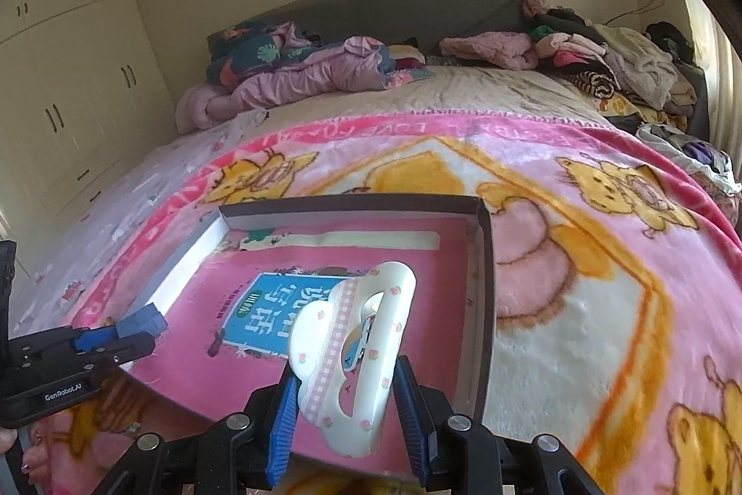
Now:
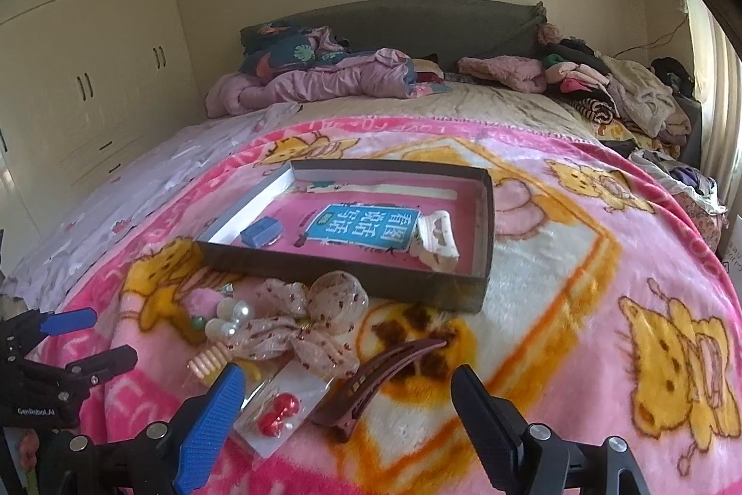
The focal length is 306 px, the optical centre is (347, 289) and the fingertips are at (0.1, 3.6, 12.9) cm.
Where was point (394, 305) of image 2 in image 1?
[325, 478]
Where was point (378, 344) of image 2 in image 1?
out of view
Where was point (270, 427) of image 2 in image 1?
out of view
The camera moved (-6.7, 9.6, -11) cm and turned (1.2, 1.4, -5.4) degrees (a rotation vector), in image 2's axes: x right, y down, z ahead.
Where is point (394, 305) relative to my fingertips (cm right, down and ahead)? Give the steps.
Match in image 1: (325, 478)
Lens distortion: too large to triangulate
Depth by eye ≈ 25.6 cm
Right of the camera = (x − centre x) × depth ÷ focal length = (394 − 347) × 25.6 ÷ 306 = 3.9 cm
Down from the camera = (y − centre y) × depth ÷ focal length = (305 − 289) × 25.6 ÷ 306 = 1.3 cm
Offset = (right, down, depth) − fingertips = (3.9, 1.3, 25.6) − (0.1, 3.6, 12.9) = (3.8, -2.3, 12.7) cm
Would the fingertips close on that exact spot? no
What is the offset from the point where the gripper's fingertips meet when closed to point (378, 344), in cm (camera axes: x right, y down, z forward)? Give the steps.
Match in image 1: out of view, so can't triangulate
Depth by eye ≈ 22.9 cm
Right of the camera = (x − centre x) × depth ÷ focal length = (378 − 347) × 22.9 ÷ 306 = 2.3 cm
Down from the camera = (y − centre y) × depth ÷ focal length = (344 − 289) × 22.9 ÷ 306 = 4.1 cm
Offset = (right, down, depth) − fingertips = (2.3, 4.1, 22.9) − (0.1, 3.6, 12.9) = (2.2, 0.5, 10.0) cm
Would the fingertips close on that exact spot? no
